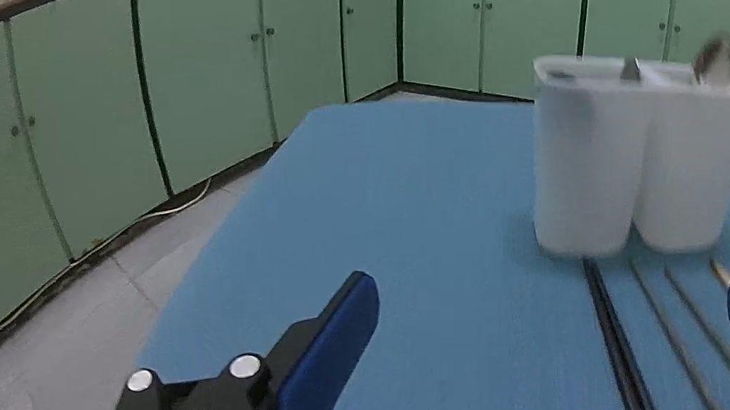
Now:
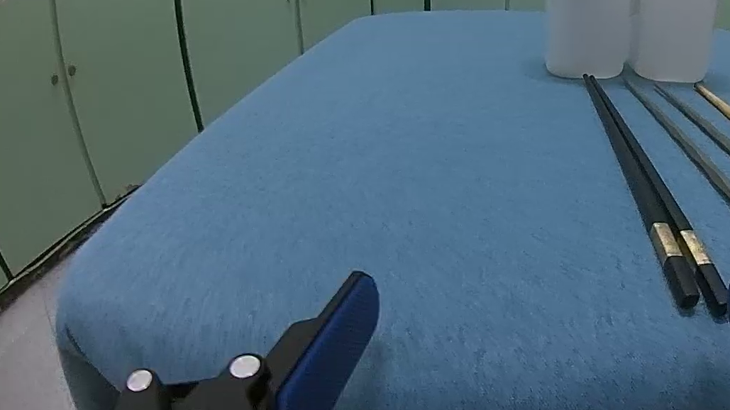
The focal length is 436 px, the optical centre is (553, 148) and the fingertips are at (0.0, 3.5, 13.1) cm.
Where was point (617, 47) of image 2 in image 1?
[622, 213]
